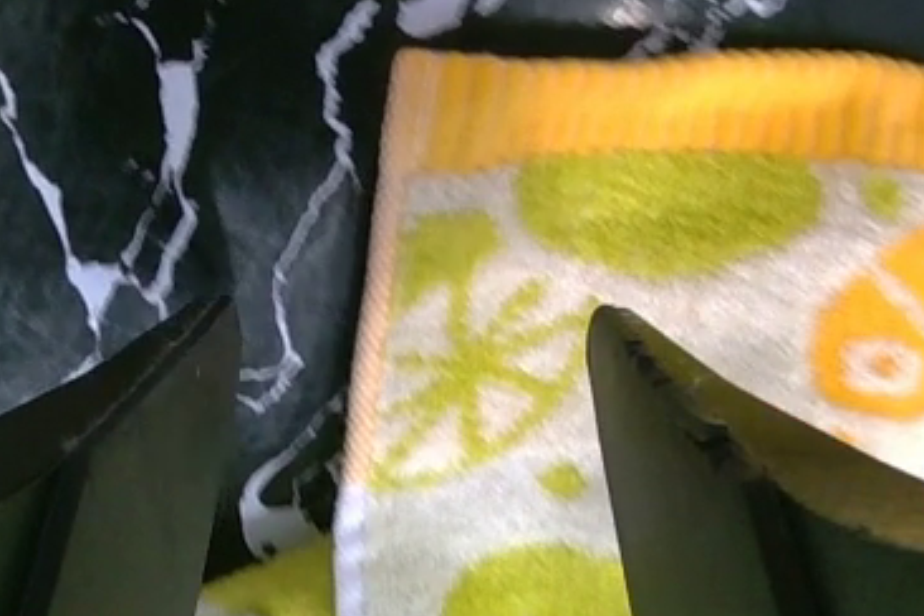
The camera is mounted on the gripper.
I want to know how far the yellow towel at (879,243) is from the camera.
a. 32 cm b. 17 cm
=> b
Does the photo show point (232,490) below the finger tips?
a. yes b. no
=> a
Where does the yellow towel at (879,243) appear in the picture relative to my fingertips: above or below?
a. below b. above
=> b
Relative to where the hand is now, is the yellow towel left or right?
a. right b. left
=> a
